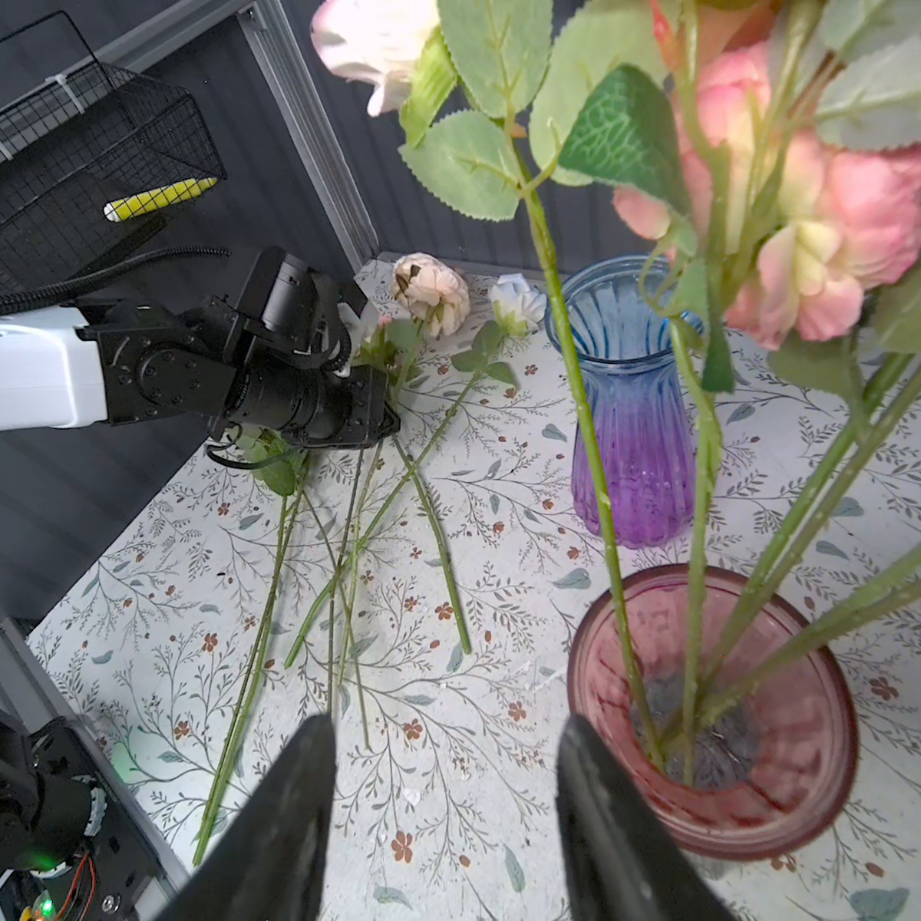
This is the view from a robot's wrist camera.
Q1. Is the pink vase @ x=777, y=775 left or right of the gripper, and by how much? Use a full sentence.
A1. Seen from the wrist camera, the pink vase @ x=777, y=775 is offset from the fingertips by 123mm right.

Q2. Estimate how much forward motion is left before the fingertips come level with the pink vase @ x=777, y=775. Use a full sentence.
A2. In the pointing direction, the distance still to close between the jaws and the pink vase @ x=777, y=775 is 55mm.

Q3. you need to point at the pink vase @ x=777, y=775 - up or down in your camera picture? Use a full sentence.
A3. To point right at the pink vase @ x=777, y=775, the image-frame shift for the gripper is down.

